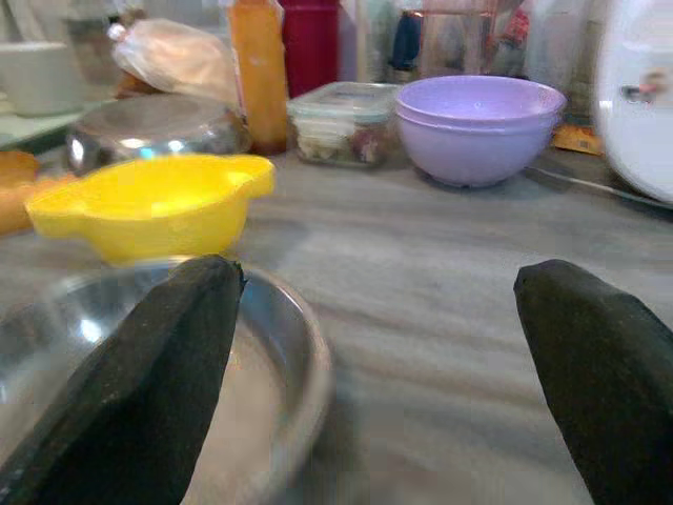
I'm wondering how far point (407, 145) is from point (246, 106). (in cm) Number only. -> 18.1
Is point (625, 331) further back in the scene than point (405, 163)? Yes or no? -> No
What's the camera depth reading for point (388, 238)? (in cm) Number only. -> 31.5
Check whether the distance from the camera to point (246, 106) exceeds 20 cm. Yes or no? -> Yes
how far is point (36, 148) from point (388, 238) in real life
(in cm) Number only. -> 44.8
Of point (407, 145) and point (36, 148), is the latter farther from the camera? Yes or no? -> Yes
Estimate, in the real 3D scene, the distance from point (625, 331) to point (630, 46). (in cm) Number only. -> 37.5
